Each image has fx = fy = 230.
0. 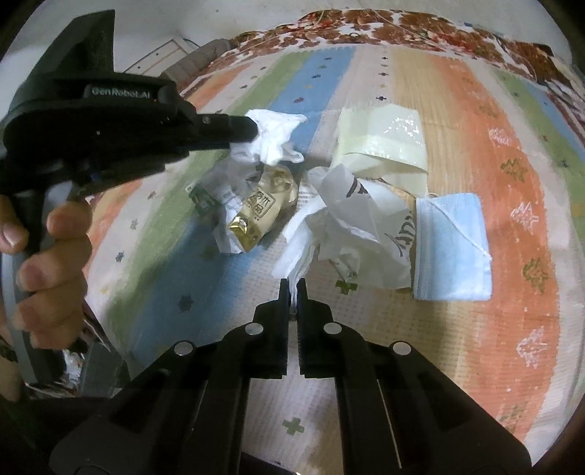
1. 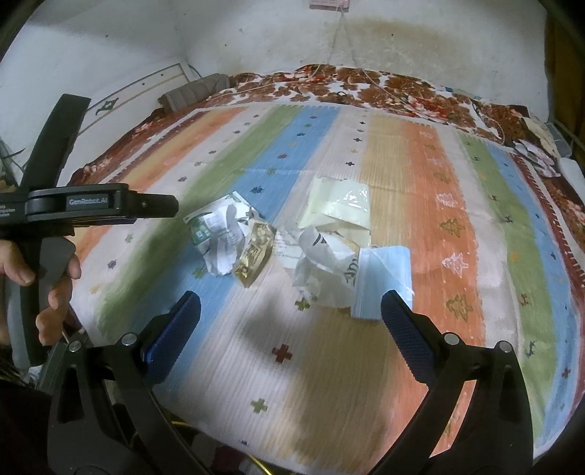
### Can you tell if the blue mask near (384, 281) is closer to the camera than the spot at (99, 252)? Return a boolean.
true

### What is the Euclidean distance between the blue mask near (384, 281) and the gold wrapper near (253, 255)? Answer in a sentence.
My estimate is 148 millimeters.

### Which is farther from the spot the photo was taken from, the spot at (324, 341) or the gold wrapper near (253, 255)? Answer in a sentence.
It would be the gold wrapper near (253, 255).

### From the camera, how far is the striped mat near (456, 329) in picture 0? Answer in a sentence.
The depth is 120 millimeters.

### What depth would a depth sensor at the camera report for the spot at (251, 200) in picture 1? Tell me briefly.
Maybe 368 millimeters.

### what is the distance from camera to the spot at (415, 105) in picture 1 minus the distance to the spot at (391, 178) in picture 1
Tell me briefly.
Close to 274 millimeters.

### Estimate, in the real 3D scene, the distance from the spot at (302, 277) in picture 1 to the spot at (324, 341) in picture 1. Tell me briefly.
Roughly 71 millimeters in a straight line.

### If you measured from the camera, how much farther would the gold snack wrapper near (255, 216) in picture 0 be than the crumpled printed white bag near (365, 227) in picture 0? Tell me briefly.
66 millimeters more distance.

